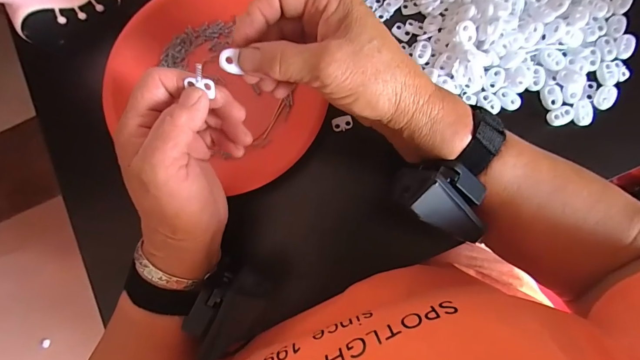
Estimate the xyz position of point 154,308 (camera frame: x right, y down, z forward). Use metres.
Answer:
(-0.109, 0.085, 0.227)

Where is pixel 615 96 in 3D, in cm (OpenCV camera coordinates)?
(25.8, -7.3, 30.1)

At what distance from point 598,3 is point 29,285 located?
5.215 ft

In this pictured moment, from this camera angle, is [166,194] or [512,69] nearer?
[166,194]

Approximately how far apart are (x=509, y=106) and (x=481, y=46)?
2.33 inches

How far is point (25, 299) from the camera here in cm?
116.2

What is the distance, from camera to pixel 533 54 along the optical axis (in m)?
0.307

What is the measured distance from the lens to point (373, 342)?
19.0cm

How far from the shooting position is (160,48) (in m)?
0.325

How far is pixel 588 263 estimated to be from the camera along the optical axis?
0.769ft

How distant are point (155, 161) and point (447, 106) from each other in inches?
6.93

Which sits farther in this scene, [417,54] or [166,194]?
[417,54]

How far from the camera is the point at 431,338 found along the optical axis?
17.9cm

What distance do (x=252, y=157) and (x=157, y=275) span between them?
13.2cm

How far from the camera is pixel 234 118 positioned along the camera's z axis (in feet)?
0.779

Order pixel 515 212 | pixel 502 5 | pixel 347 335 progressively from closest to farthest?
1. pixel 347 335
2. pixel 515 212
3. pixel 502 5

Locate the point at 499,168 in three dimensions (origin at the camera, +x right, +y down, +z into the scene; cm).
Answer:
(11.8, -0.8, 22.6)

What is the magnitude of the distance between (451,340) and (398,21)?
10.88 inches

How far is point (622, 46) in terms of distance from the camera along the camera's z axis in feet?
1.009

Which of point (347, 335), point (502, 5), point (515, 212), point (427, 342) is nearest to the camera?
point (427, 342)

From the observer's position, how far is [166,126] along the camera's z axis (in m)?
0.192

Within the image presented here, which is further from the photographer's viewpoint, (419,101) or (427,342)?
(419,101)
